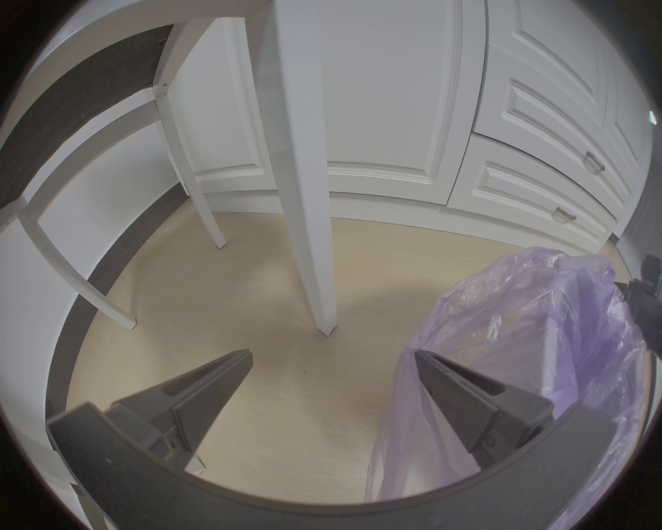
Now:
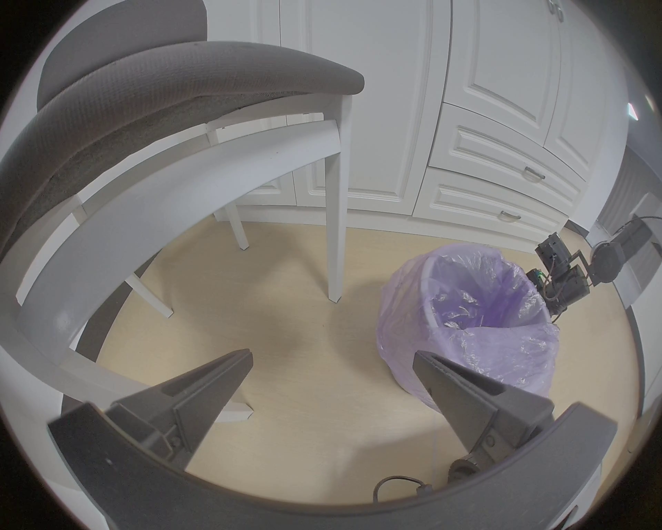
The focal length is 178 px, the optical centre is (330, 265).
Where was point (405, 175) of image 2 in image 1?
[440, 145]
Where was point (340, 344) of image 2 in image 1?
[329, 404]
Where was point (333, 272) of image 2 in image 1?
[317, 300]
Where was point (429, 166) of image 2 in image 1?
[475, 132]
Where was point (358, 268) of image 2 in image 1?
[367, 281]
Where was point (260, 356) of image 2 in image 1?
hidden
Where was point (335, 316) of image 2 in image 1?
[327, 359]
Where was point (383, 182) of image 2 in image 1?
[408, 154]
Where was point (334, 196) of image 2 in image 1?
[283, 124]
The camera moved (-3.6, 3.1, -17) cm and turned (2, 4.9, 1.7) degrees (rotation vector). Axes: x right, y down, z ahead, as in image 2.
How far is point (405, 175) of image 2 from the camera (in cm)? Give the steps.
In image 1: (440, 145)
Lens distortion: too large to triangulate
Depth by eye: about 47.5 cm
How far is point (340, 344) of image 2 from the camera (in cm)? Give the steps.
In image 1: (329, 404)
Lens distortion: too large to triangulate
Depth by eye: about 37.9 cm
